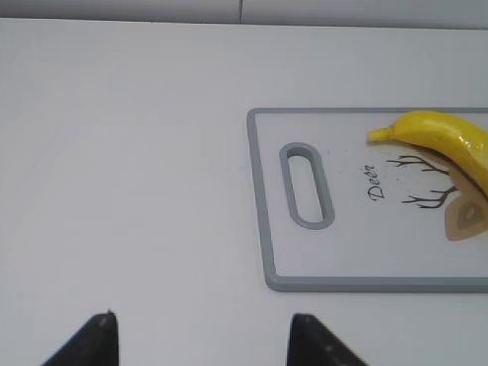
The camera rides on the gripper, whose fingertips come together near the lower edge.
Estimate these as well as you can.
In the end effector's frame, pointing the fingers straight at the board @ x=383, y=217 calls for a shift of 6.5 in to the right and 2.9 in down.
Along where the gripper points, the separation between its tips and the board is 12.0 in.
